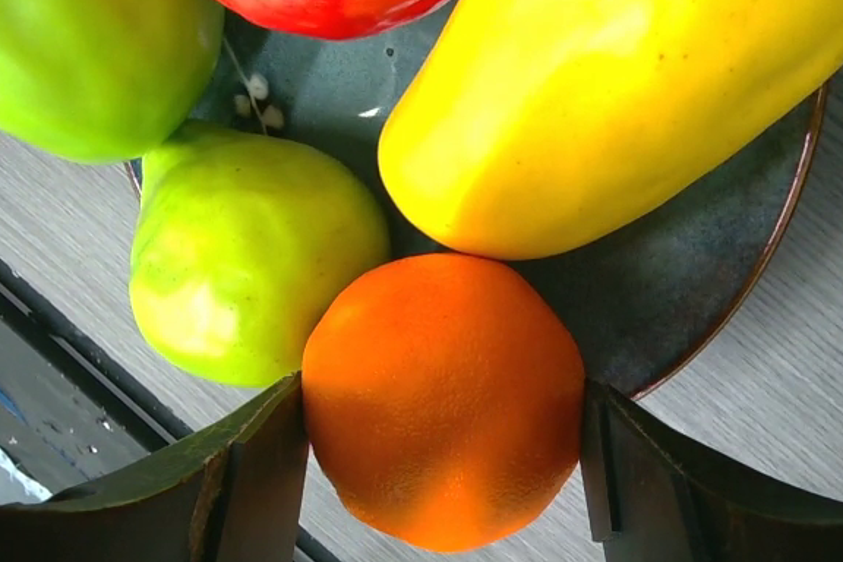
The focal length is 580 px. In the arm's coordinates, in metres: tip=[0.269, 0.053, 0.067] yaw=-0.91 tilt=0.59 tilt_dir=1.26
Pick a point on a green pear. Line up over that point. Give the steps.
Green pear: pixel (249, 278)
Where the gripper would land: (452, 397)
Gap right in the image ≈ -0.049 m
Gap up in the image ≈ 0.030 m
Image right, in the arm's axes = (cos(yaw), sin(yaw)) = (cos(-0.91), sin(-0.91)) = (0.614, -0.790)
Image up, in the arm's axes = (-sin(yaw), cos(yaw)) = (0.790, 0.614)
Move = gap right × image right + gap up × image up = -0.049 × (0.614, -0.790) + 0.030 × (0.790, 0.614) = (-0.006, 0.057) m
Goal = tip + move = (0.269, 0.053) + (-0.006, 0.057) = (0.263, 0.110) m
Length of the move = √((-0.006)² + 0.057²) = 0.057 m
Lined up before moving (within 0.02 m)? 0.057 ≥ 0.02, so no
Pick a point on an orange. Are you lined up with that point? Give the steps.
Orange: pixel (444, 400)
Where the gripper would land: (452, 397)
Gap right in the image ≈ 0.009 m
Gap up in the image ≈ 0.015 m
Image right, in the arm's axes = (cos(yaw), sin(yaw)) = (cos(-0.91), sin(-0.91)) = (0.614, -0.790)
Image up, in the arm's axes = (-sin(yaw), cos(yaw)) = (0.790, 0.614)
Move = gap right × image right + gap up × image up = 0.009 × (0.614, -0.790) + 0.015 × (0.790, 0.614) = (0.017, 0.002) m
Goal = tip + move = (0.269, 0.053) + (0.017, 0.002) = (0.286, 0.055) m
Length of the move = √(0.017² + 0.002²) = 0.017 m
Lined up (within 0.02 m)? 0.017 < 0.02, so yes
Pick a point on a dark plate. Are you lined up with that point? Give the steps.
Dark plate: pixel (710, 258)
Where the gripper would land: (452, 397)
Gap right in the image ≈ 0.058 m
Gap up in the image ≈ 0.035 m
Image right, in the arm's axes = (cos(yaw), sin(yaw)) = (cos(-0.91), sin(-0.91)) = (0.614, -0.790)
Image up, in the arm's axes = (-sin(yaw), cos(yaw)) = (0.790, 0.614)
Move = gap right × image right + gap up × image up = 0.058 × (0.614, -0.790) + 0.035 × (0.790, 0.614) = (0.063, -0.024) m
Goal = tip + move = (0.269, 0.053) + (0.063, -0.024) = (0.332, 0.029) m
Length of the move = √(0.063² + (-0.024)²) = 0.067 m
Lined up (within 0.02 m)? 0.067 ≥ 0.02, so no
